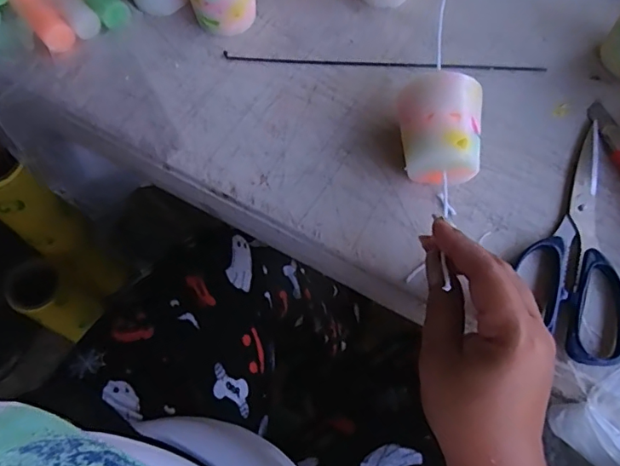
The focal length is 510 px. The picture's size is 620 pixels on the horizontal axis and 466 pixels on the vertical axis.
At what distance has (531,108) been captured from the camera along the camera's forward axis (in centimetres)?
39.2

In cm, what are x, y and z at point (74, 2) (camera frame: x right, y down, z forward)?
(-18.6, -18.2, 39.9)

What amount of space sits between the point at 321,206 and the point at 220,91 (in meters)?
0.13

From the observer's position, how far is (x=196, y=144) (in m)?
0.37

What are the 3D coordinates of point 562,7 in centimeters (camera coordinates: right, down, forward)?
(22.2, -19.8, 44.4)

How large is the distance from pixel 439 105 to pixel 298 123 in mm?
108

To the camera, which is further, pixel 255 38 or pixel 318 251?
pixel 255 38

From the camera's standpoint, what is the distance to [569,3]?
1.459ft

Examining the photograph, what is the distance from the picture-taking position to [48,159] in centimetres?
42.7

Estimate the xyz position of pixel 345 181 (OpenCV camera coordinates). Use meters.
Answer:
(0.025, -0.037, 0.364)

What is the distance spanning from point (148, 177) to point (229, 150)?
75mm

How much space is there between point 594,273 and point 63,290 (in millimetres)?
757

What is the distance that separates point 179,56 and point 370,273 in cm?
23.2

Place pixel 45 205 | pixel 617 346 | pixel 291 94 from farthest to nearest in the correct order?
1. pixel 45 205
2. pixel 291 94
3. pixel 617 346

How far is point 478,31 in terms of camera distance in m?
0.43

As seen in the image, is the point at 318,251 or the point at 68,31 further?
the point at 68,31

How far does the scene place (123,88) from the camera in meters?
0.39

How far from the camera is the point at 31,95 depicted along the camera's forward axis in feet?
1.27

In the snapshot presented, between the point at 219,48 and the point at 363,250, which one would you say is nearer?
the point at 363,250

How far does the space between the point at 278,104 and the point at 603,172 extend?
24.4 centimetres

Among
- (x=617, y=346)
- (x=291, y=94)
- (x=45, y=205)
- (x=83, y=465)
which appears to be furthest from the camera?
(x=45, y=205)

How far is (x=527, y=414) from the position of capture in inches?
9.69

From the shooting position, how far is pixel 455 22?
0.43 m
